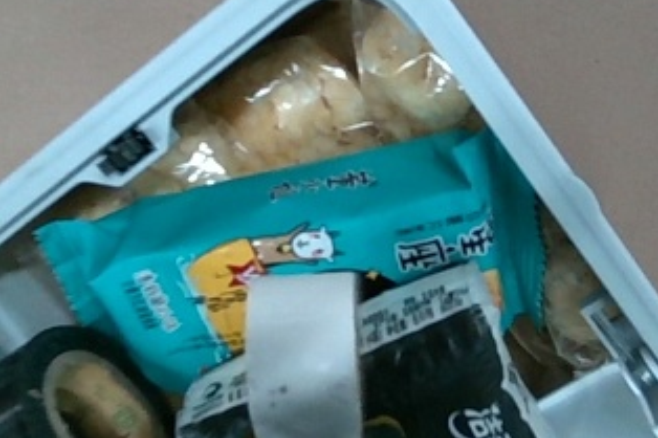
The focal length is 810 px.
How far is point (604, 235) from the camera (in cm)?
16.4
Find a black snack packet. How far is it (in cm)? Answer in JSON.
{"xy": [443, 382], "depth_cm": 16.6}
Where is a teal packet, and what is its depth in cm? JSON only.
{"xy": [154, 275], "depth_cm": 18.6}
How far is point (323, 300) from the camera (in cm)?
15.8
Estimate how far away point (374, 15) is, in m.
0.191
